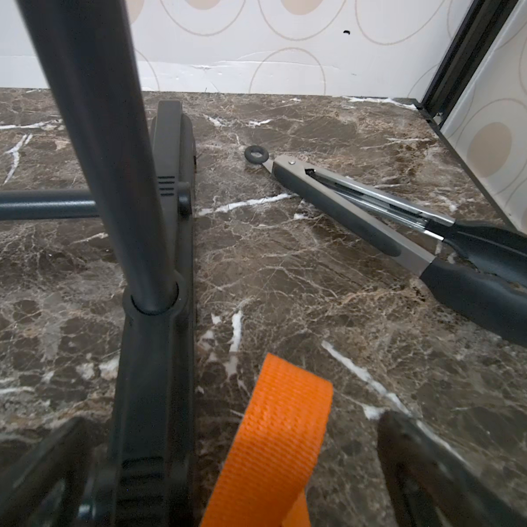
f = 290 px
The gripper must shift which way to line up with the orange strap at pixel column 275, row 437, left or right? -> That's right.
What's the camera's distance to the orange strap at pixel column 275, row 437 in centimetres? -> 9.2 cm.
